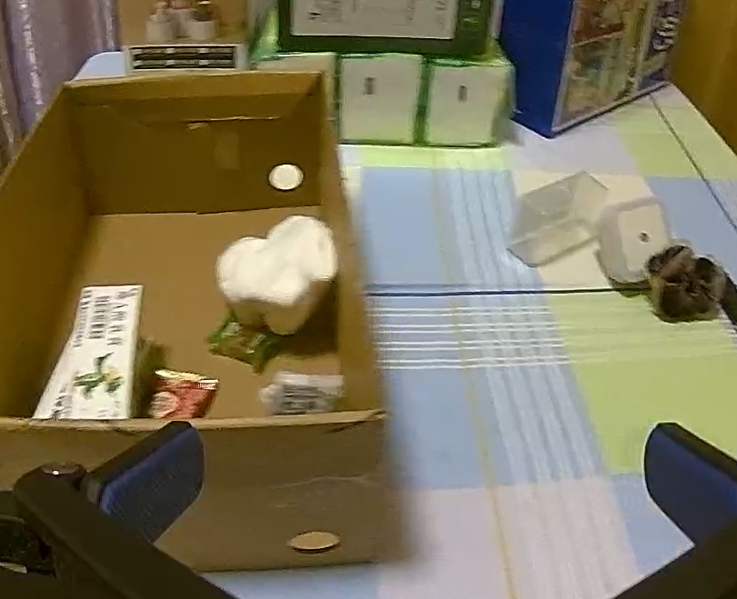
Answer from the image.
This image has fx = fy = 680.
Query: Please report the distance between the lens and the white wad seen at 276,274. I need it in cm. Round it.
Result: 43
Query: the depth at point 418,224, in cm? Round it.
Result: 58
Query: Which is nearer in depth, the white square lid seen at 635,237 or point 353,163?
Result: white square lid seen at 635,237
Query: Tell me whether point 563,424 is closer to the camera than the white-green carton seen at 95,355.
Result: No.
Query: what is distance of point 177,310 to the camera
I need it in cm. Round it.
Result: 49
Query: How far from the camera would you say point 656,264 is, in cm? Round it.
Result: 50
